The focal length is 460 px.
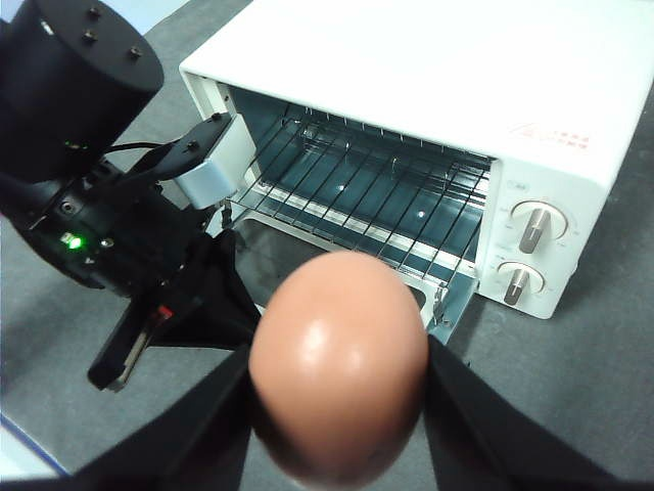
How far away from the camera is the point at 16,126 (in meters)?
0.21

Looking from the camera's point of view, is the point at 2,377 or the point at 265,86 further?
the point at 2,377

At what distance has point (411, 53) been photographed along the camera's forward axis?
1.221 feet

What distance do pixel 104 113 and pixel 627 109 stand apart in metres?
0.31

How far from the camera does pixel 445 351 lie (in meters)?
0.11

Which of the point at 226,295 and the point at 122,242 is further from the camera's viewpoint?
the point at 226,295

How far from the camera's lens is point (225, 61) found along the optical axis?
1.318ft

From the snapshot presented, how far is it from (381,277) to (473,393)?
1.20 inches

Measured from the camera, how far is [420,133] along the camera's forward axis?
32.2cm

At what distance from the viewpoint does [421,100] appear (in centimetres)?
33.6

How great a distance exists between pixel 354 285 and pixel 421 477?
333 millimetres

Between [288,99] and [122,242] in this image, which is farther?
[288,99]

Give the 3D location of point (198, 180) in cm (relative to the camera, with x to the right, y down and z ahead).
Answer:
(-7.1, -3.3, 24.0)

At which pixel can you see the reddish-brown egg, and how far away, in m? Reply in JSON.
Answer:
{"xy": [337, 349], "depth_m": 0.091}

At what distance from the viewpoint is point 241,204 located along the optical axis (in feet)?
1.80

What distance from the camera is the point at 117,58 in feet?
0.68

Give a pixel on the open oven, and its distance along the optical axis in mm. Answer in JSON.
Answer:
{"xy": [460, 83], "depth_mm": 342}

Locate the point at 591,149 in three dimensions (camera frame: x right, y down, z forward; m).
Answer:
(0.159, -0.058, 0.287)

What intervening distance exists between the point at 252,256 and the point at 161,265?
26.0cm
